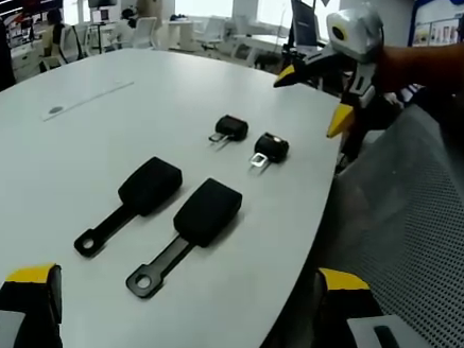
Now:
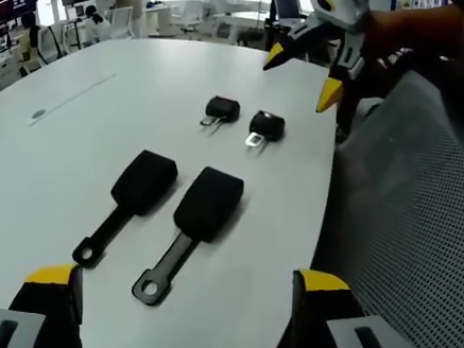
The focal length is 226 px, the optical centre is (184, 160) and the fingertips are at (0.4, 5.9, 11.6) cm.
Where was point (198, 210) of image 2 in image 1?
[197, 216]
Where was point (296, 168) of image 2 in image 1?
[295, 189]
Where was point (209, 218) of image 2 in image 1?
[207, 225]
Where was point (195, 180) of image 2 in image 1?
[197, 190]
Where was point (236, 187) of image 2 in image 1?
[235, 199]
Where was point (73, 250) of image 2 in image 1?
[75, 240]
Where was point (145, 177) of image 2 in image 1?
[152, 181]
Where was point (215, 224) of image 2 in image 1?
[211, 231]
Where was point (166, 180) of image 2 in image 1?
[170, 187]
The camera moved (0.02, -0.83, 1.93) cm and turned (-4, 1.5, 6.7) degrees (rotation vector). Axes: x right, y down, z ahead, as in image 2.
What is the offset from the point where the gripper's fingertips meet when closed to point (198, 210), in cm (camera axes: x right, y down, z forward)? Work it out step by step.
Same point in image 1: (197, 216)
Lens distortion: small
Corrected for the turn = (197, 216) rotated by (4, -1.5, -6.7) degrees = (196, 198)
Parallax in y = 198 − 210 = -12 px
Pixels from centre = 198 − 160 = 38 px
Depth = (focal length × move down − pixels from centre × move ahead) / parallax = (226 × (-0.83) − 38 × 1.93) / (-12) = (-187.58 − 73.34) / (-12) = -260.92 / (-12) = 21.7 cm
Right of the camera = (x − centre x) × depth / focal length = (198 − 184) × 21.7 / 226 = 1.3 cm
Down from the camera = (y − centre y) × depth / focal length = (210 − 160) × 21.7 / 226 = 4.8 cm
From the fingertips = (right, down, depth) − fingertips = (1.3, 4.8, 21.7) − (0.4, 5.9, 11.6) = (0.9, -1.1, 10.1) cm
Between the fingers? no
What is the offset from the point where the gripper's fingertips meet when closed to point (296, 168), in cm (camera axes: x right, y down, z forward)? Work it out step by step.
Same point in image 1: (295, 189)
Lens distortion: too large to triangulate
Depth ≈ 28.6 cm
Right of the camera ≈ 15.5 cm
Down from the camera ≈ 1.0 cm
From the fingertips = (right, down, depth) − fingertips = (15.5, 1.0, 28.6) − (0.4, 5.9, 11.6) = (15.1, -4.9, 17.0) cm
Between the fingers? no
